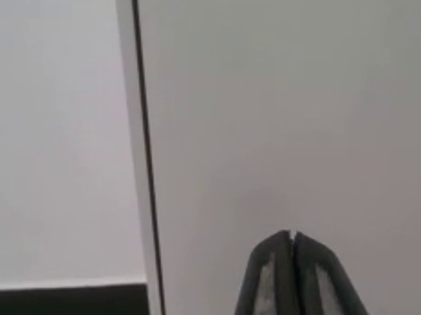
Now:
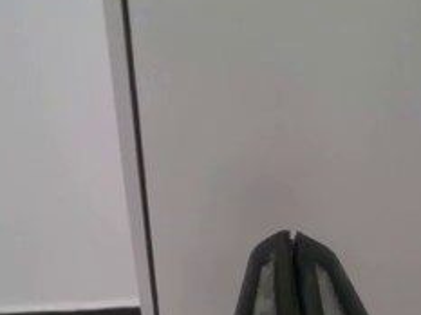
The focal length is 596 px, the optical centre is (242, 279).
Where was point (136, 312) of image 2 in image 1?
[142, 289]
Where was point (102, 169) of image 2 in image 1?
[105, 149]
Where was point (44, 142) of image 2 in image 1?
[50, 122]
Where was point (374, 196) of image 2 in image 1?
[359, 160]
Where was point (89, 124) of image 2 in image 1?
[93, 105]
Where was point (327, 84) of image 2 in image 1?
[314, 54]
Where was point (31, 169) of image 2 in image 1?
[38, 149]
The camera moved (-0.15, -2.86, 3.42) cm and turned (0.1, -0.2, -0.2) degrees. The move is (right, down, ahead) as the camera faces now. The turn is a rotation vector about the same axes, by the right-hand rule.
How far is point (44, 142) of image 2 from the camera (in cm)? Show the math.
In image 1: (50, 122)
Lens distortion: small
Without the rotation = (50, 122) rotated by (-0.1, 0.2, 0.2) degrees = (53, 123)
Shift in y = 123 - 142 = -19 px
Pixels from centre = 123 - 279 = -156 px
Depth = (focal length × move down - pixels from centre × move ahead) / shift = (596 × (-2.86) - (-156) × 3.42) / (-19) = (-1704.56 - (-533.52)) / (-19) = -1171.04 / (-19) = 61.6 cm
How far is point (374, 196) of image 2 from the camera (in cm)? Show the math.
In image 1: (359, 160)
Lens distortion: small
Without the rotation = (359, 160) rotated by (-0.1, 0.2, 0.2) degrees = (362, 161)
Shift in y = 161 - 196 = -35 px
Pixels from centre = 161 - 279 = -118 px
Depth = (focal length × move down - pixels from centre × move ahead) / shift = (596 × (-2.86) - (-118) × 3.42) / (-35) = (-1704.56 - (-403.56)) / (-35) = -1301 / (-35) = 37.2 cm
